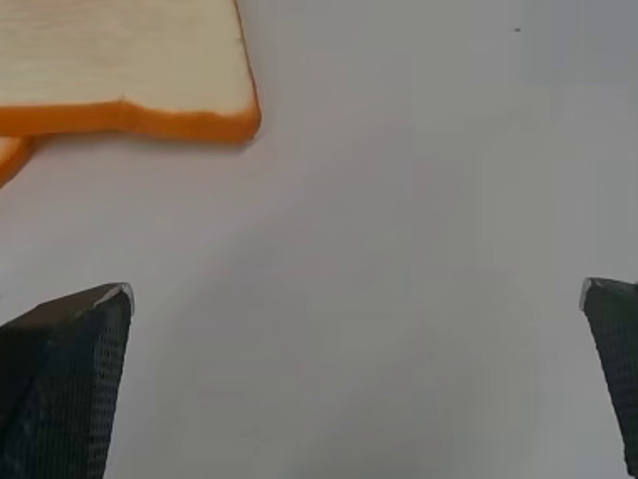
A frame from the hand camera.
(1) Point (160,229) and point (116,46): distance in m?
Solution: About 0.057 m apart.
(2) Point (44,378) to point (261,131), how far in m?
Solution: Around 0.157 m, point to point.
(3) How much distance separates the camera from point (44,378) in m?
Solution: I'd estimate 0.070 m.
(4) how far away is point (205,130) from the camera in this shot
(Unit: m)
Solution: I'd estimate 0.197 m.
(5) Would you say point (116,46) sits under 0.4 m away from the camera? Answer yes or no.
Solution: yes
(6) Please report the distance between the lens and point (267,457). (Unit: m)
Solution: I'd say 0.158 m.
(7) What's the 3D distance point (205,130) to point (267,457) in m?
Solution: I'd say 0.096 m.
